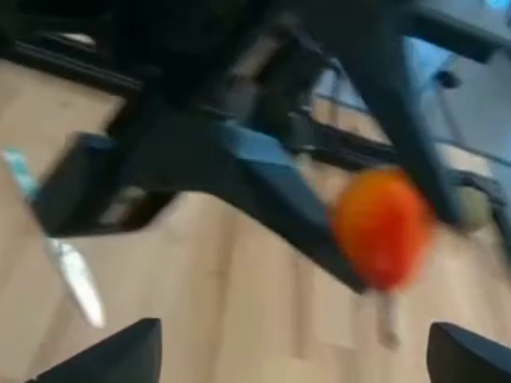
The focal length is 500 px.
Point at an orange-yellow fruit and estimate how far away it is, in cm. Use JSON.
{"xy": [380, 213], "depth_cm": 13.3}
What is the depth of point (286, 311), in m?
0.494
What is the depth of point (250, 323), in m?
0.469
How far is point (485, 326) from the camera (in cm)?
57.7
